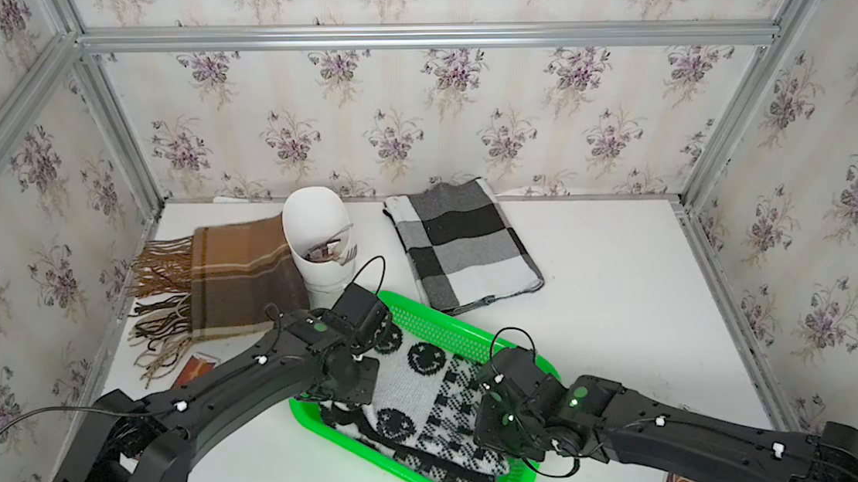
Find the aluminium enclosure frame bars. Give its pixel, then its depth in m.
(88, 40), 0.955 m
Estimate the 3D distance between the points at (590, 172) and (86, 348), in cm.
106.7
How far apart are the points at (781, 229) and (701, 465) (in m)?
0.69
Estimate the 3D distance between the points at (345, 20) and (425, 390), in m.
0.64
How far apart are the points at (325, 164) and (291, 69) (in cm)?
22.5
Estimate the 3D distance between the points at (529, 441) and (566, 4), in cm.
71.8
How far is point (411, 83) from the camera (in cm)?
106.8
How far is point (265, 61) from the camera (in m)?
1.03
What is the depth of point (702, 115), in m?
1.11
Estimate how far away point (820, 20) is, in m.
0.91
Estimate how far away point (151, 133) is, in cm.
113.4
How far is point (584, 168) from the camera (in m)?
1.23
